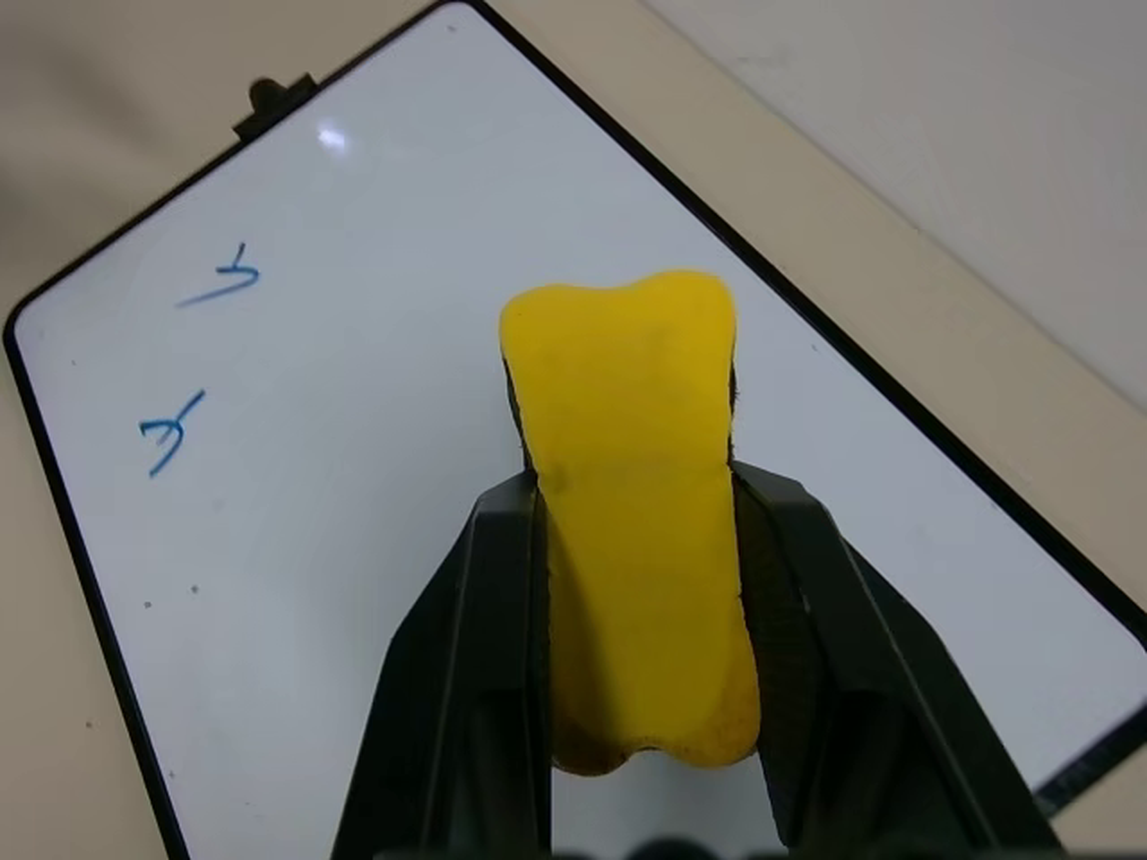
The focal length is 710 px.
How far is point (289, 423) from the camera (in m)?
0.21
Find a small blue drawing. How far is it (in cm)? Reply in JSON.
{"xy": [172, 425], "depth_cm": 21.5}
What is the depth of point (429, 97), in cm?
23.6
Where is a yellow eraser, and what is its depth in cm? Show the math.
Location: (619, 371)
Edges: (615, 289), (644, 747)
Apparent size = sqrt((644 - 615)**2 + (747 - 289)**2) = 459 px
True size ~ 6.1 cm
Depth = focal length * true size / apparent size = 710 * 6.1 / 459 = 9.4 cm
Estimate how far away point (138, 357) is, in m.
0.23
